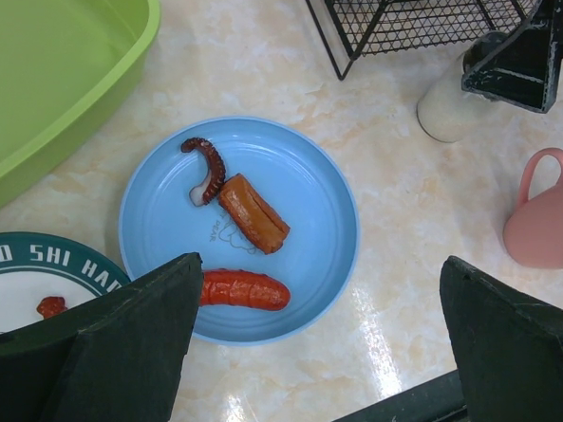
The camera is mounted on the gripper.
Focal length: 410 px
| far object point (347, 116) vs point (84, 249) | point (347, 116) |
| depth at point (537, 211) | 36.1 centimeters |
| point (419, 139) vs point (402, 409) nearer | point (402, 409) |
